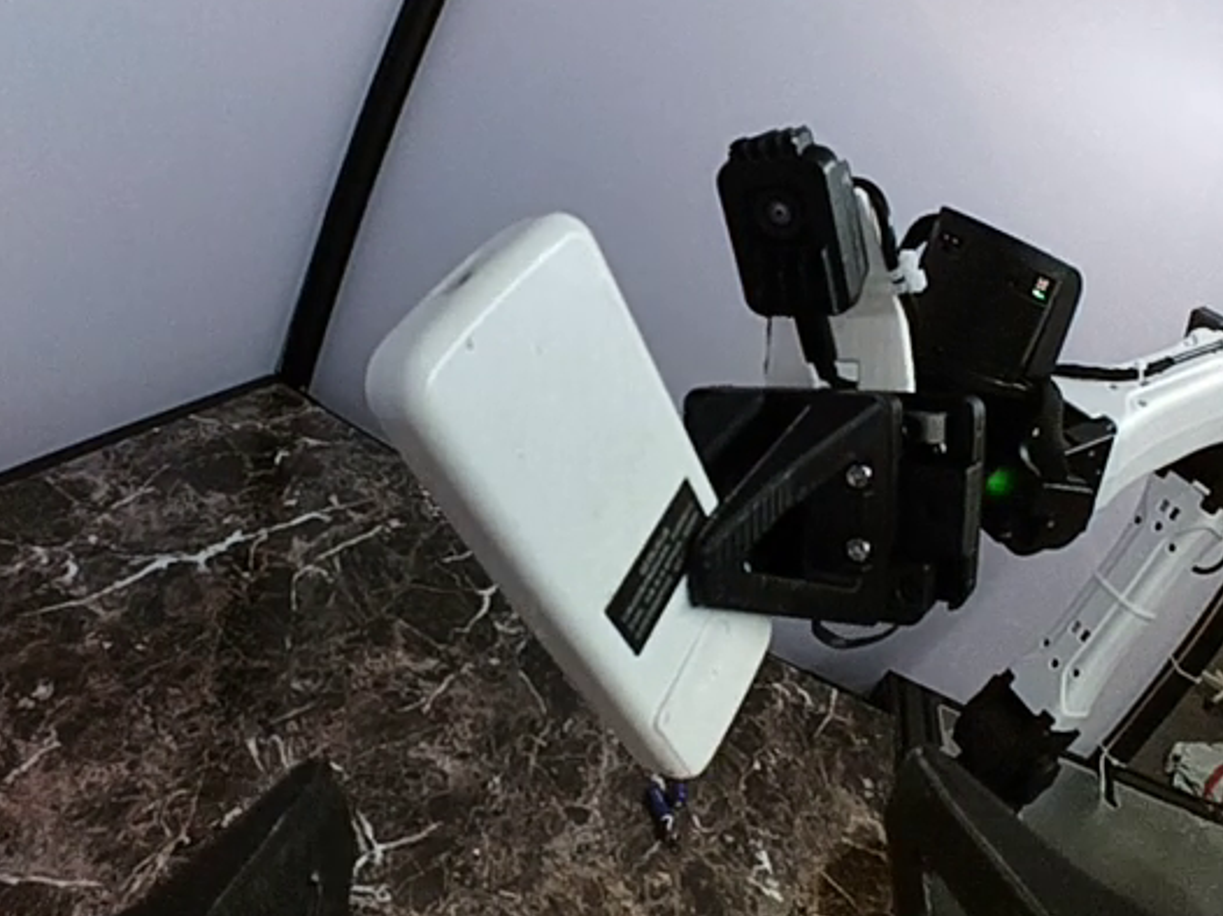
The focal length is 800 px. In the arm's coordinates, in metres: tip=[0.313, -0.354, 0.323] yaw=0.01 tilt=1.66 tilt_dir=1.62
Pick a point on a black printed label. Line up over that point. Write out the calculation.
Black printed label: pixel (635, 607)
Where the gripper would land: below the picture
Error right in the picture ≈ 0.009 m
Error up in the picture ≈ 0.065 m
Picture right, in the arm's axes = (cos(yaw), sin(yaw)) = (cos(0.01), sin(0.01)) = (1.000, 0.010)
Picture up, in the arm's axes = (-sin(yaw), cos(yaw)) = (-0.010, 1.000)
Move = error right · picture right + error up · picture up = 0.009 · (1.000, 0.010) + 0.065 · (-0.010, 1.000) = (0.008, 0.065) m
Target = tip + move = (0.313, -0.354) + (0.008, 0.065) = (0.321, -0.289) m
Length of the move = √(0.008² + 0.065²) = 0.065 m
Lined up to begin with (within 0.02 m)? 0.065 ≥ 0.02, so no
